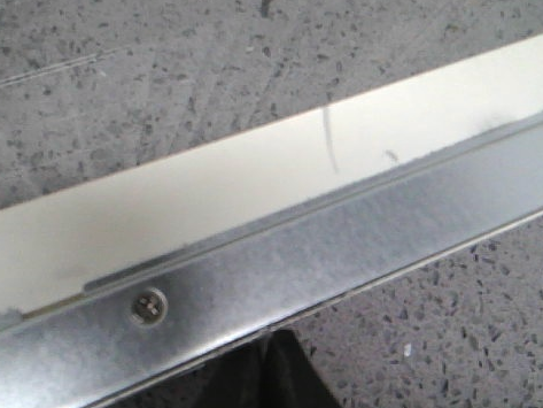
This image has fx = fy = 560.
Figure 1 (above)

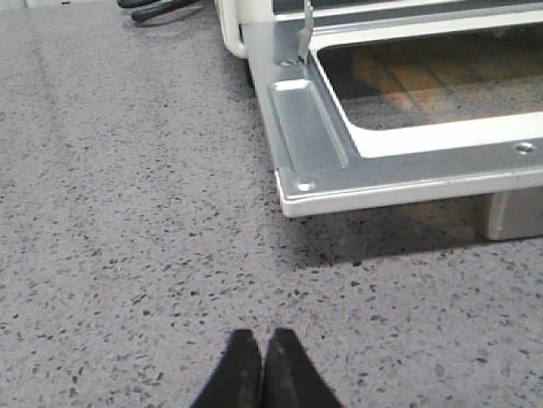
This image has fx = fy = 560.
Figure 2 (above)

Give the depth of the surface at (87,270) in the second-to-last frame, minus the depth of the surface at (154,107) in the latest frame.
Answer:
-23 centimetres.
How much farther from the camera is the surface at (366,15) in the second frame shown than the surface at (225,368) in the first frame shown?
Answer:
21 centimetres.
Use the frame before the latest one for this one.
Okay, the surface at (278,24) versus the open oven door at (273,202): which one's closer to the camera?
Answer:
The open oven door at (273,202).
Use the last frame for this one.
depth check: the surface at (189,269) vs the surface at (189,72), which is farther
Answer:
The surface at (189,72).
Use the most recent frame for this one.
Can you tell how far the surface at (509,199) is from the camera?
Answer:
19 centimetres.
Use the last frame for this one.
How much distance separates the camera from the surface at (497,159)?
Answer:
19 centimetres.
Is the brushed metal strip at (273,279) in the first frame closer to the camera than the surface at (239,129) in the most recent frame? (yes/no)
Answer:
Yes.
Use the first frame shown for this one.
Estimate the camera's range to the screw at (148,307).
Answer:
11 centimetres.
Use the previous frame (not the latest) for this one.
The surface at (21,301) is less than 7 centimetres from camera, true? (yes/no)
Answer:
No.
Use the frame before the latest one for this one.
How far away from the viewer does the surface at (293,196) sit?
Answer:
12 centimetres.
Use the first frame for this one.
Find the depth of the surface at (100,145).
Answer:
15 centimetres.
